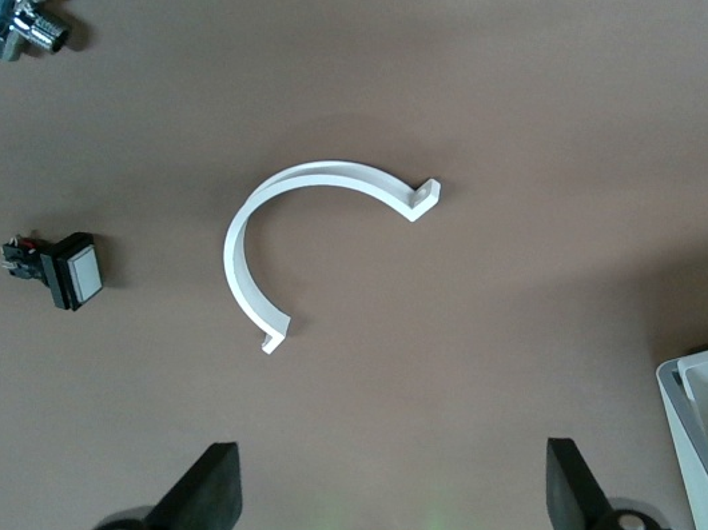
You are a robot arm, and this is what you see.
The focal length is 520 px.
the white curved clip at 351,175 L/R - left
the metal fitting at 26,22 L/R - left
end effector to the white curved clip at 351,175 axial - 18.8 centimetres
